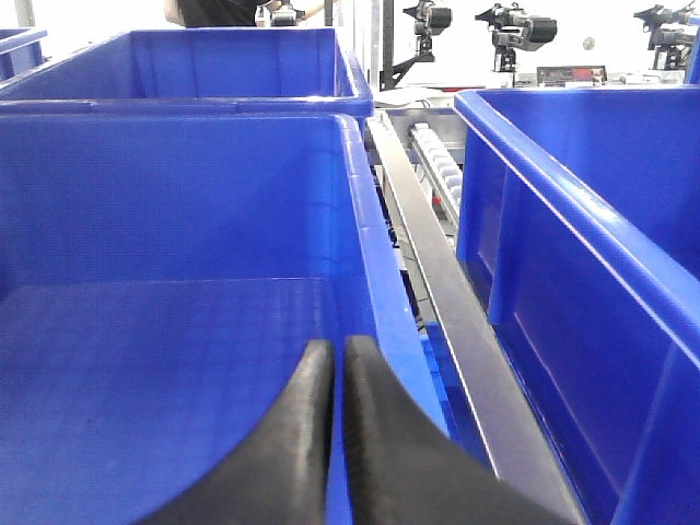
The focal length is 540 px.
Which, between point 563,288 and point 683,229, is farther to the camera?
point 683,229

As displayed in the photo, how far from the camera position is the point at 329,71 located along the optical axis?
877mm

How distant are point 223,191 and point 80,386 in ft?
0.615

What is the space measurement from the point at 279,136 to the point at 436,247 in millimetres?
198

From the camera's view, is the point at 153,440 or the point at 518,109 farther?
the point at 518,109

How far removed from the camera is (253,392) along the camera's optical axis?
1.250 ft

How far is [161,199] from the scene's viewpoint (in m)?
0.470

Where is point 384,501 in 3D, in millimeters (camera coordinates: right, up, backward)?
(5, -31, -64)

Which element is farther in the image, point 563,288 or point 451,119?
point 451,119

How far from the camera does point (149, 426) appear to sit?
354mm

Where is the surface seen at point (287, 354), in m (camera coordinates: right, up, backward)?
(-0.039, -0.089, -0.414)

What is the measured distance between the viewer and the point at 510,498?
0.065m

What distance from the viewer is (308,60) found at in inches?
34.51

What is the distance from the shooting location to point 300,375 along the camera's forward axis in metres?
0.099

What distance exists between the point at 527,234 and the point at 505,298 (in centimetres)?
6.5

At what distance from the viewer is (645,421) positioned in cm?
24.6

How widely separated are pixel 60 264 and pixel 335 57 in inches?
20.85
